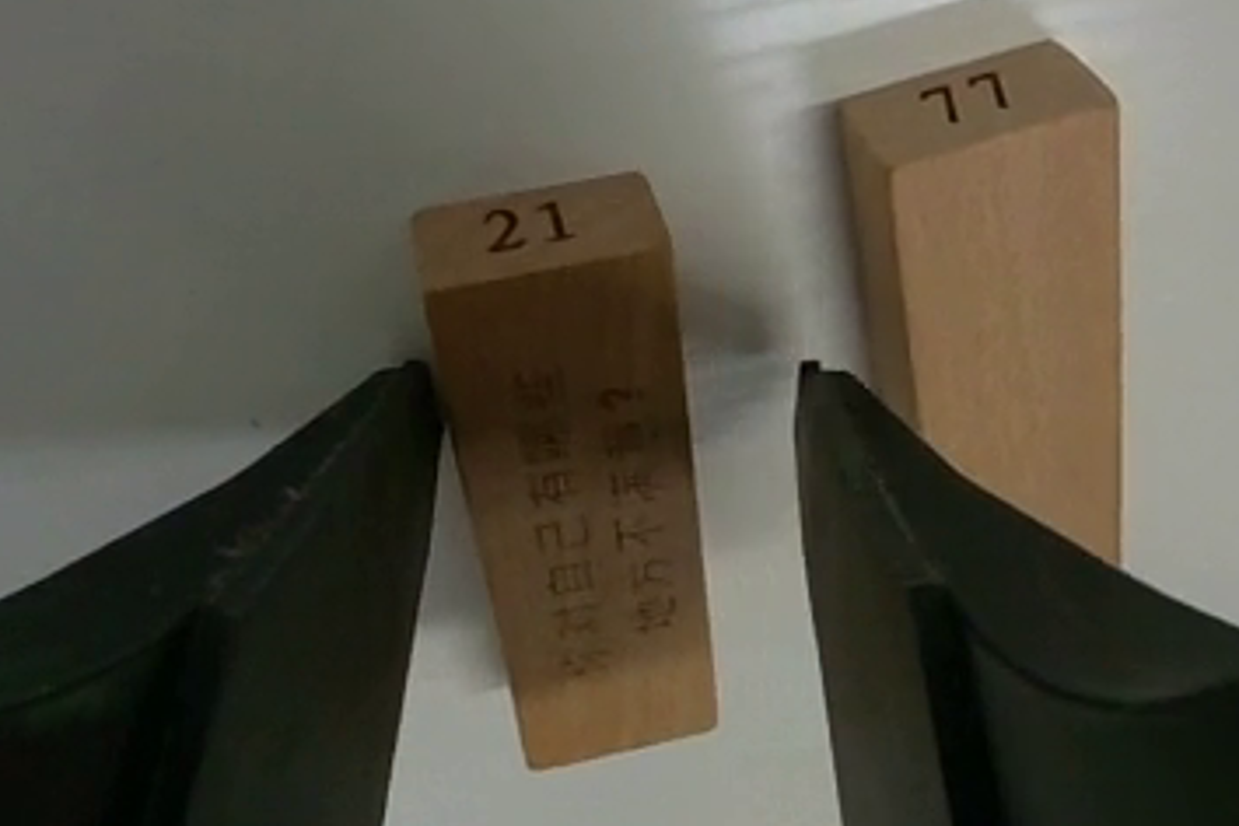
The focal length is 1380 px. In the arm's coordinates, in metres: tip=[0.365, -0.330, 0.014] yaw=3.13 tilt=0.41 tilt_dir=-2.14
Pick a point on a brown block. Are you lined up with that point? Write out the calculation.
Brown block: at (551, 288)
Where the gripper would land: (605, 392)
Gap right in the picture ≈ -0.006 m
Gap up in the picture ≈ 0.020 m
Picture right, in the arm's axes = (cos(yaw), sin(yaw)) = (cos(3.13), sin(3.13)) = (-1.000, 0.012)
Picture up, in the arm's axes = (-sin(yaw), cos(yaw)) = (-0.012, -1.000)
Move = gap right × picture right + gap up × picture up = -0.006 × (-1.000, 0.012) + 0.020 × (-0.012, -1.000) = (0.006, -0.020) m
Goal = tip + move = (0.365, -0.330) + (0.006, -0.020) = (0.371, -0.350) m
Distance to move = √(0.006² + (-0.020)²) = 0.021 m
Lined up (within 0.02 m)? 0.021 ≥ 0.02, so no
